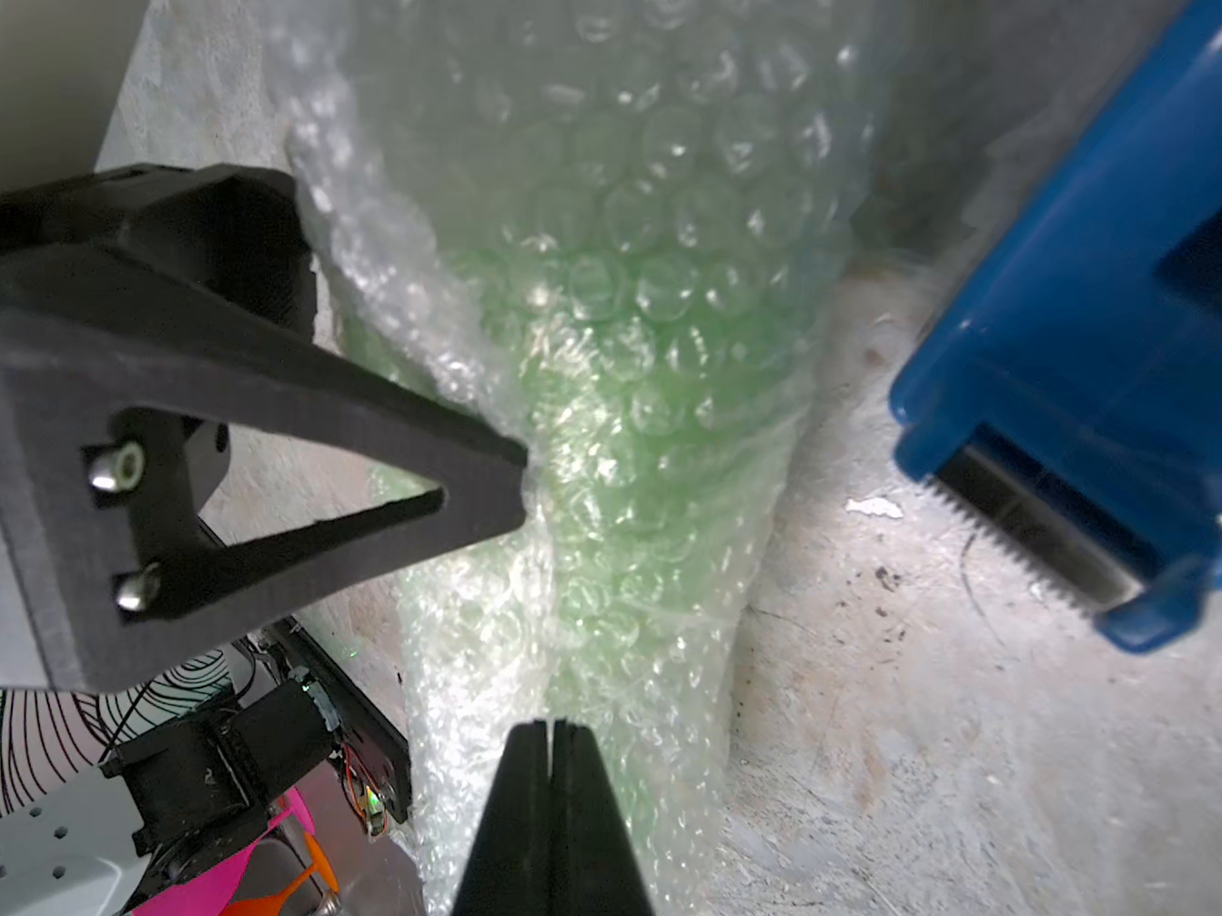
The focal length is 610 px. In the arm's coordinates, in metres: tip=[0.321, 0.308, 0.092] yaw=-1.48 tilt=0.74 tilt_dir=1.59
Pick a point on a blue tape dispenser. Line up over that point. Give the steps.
Blue tape dispenser: pixel (1165, 295)
Where the gripper would land: (666, 633)
Error right in the image ≈ 0.051 m
Error up in the image ≈ 0.068 m
Image right, in the arm's axes = (cos(yaw), sin(yaw)) = (cos(-1.48), sin(-1.48)) = (0.091, -0.996)
Image up, in the arm's axes = (-sin(yaw), cos(yaw)) = (0.996, 0.091)
Move = error right × image right + error up × image up = 0.051 × (0.091, -0.996) + 0.068 × (0.996, 0.091) = (0.072, -0.045) m
Goal = tip + move = (0.321, 0.308) + (0.072, -0.045) = (0.393, 0.263) m
Length of the move = √(0.072² + (-0.045)²) = 0.085 m
Lined up before moving (within 0.02 m)? 0.085 ≥ 0.02, so no
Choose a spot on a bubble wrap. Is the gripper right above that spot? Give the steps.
Bubble wrap: pixel (645, 105)
Where the gripper would land: (666, 633)
Error right in the image ≈ -0.004 m
Error up in the image ≈ 0.087 m
Image right, in the arm's axes = (cos(yaw), sin(yaw)) = (cos(-1.48), sin(-1.48)) = (0.091, -0.996)
Image up, in the arm's axes = (-sin(yaw), cos(yaw)) = (0.996, 0.091)
Move = error right × image right + error up × image up = -0.004 × (0.091, -0.996) + 0.087 × (0.996, 0.091) = (0.086, 0.012) m
Goal = tip + move = (0.321, 0.308) + (0.086, 0.012) = (0.407, 0.320) m
Length of the move = √(0.086² + 0.012²) = 0.087 m
Lined up (within 0.02 m)? 0.087 ≥ 0.02, so no
